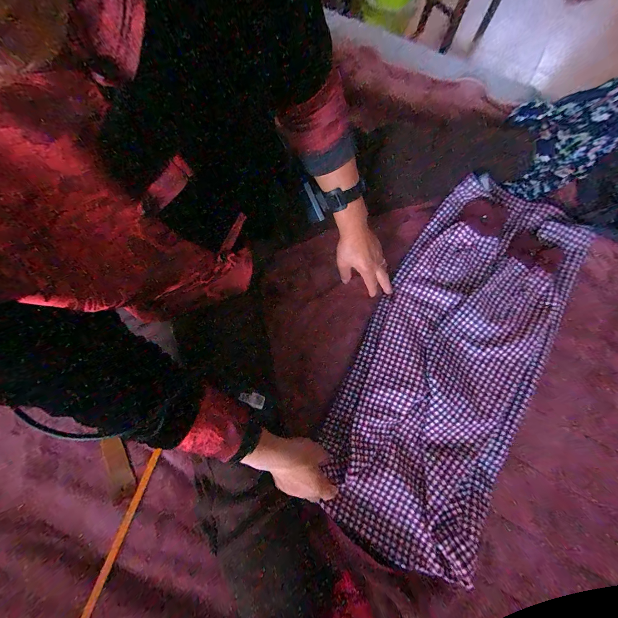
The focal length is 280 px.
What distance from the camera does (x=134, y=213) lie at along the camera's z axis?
21.1 cm

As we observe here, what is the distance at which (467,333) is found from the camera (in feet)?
1.775

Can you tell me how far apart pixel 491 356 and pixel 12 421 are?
0.888 m

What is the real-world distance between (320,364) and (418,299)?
233mm

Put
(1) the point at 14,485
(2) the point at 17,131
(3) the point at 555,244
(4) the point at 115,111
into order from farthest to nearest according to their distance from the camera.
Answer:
1. (3) the point at 555,244
2. (1) the point at 14,485
3. (4) the point at 115,111
4. (2) the point at 17,131

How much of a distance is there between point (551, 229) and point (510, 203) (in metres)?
0.096

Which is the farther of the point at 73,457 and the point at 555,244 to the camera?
the point at 555,244

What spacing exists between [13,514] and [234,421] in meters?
0.430

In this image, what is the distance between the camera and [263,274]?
0.510 metres

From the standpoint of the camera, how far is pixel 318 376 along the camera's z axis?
53.2cm

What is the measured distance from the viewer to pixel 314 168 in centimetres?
43.5

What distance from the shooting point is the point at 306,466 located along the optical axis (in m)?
0.397

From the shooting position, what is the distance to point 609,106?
550 mm

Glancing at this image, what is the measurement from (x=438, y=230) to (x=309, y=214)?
29.4 centimetres

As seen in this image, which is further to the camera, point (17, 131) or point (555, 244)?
point (555, 244)

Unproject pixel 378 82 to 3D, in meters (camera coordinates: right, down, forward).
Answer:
(0.170, -0.553, 0.696)

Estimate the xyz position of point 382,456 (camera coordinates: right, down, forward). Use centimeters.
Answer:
(12.8, 25.6, 49.3)

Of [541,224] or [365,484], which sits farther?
[541,224]

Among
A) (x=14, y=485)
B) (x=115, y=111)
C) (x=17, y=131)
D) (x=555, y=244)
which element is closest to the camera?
(x=17, y=131)

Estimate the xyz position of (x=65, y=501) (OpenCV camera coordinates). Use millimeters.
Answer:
(-414, 328, 480)

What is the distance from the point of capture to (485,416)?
497mm

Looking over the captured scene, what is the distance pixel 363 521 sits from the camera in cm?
46.2

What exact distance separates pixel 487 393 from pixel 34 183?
63.4 cm
